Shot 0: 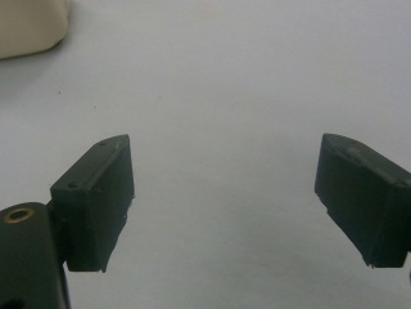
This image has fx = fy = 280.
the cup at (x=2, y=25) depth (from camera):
0.177 m
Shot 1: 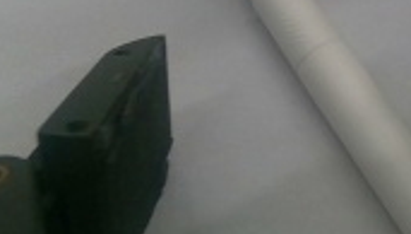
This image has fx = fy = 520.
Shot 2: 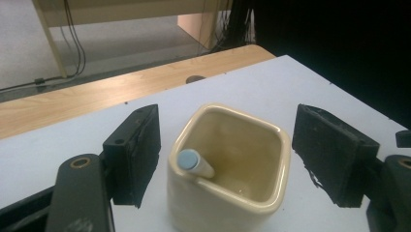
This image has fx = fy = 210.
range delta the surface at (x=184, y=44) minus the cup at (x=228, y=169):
1.777 m
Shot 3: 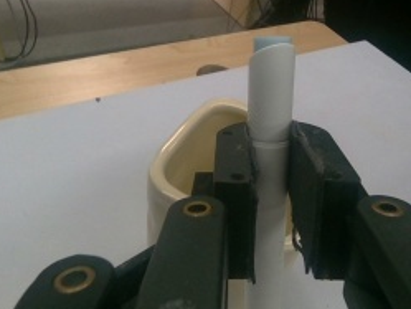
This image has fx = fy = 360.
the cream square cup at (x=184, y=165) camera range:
0.206 m
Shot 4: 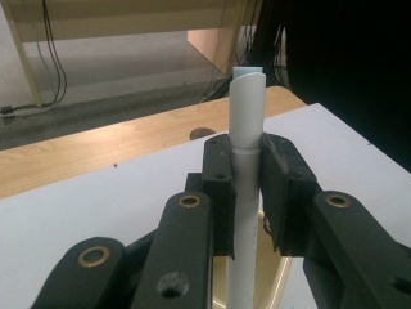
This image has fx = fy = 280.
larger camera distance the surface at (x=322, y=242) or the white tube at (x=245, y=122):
the white tube at (x=245, y=122)
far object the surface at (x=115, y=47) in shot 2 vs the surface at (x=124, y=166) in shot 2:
the surface at (x=115, y=47) in shot 2
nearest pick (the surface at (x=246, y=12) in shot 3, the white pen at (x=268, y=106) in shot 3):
the white pen at (x=268, y=106) in shot 3
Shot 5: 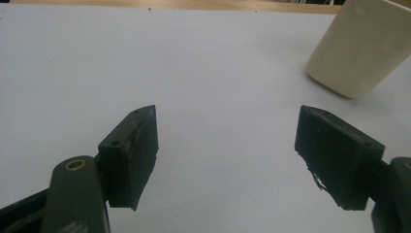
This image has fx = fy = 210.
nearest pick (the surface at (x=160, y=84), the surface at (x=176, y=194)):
the surface at (x=176, y=194)
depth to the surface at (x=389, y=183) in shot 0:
0.070 m
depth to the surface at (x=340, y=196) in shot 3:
0.076 m
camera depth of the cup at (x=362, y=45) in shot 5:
0.223 m
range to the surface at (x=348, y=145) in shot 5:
0.071 m
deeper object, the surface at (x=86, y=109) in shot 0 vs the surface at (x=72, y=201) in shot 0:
the surface at (x=86, y=109) in shot 0
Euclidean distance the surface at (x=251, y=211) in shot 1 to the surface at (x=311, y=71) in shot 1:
0.032 m
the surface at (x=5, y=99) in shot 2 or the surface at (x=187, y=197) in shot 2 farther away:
the surface at (x=5, y=99) in shot 2
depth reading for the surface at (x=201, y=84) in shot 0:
0.187 m
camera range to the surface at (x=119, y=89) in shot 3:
0.407 m
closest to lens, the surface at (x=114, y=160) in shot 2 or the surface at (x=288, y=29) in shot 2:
the surface at (x=114, y=160) in shot 2
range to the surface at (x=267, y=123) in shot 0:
0.170 m
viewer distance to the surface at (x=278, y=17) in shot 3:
1.566 m
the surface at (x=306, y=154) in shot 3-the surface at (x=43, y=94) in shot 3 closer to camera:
the surface at (x=306, y=154) in shot 3
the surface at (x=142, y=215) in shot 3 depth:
0.279 m
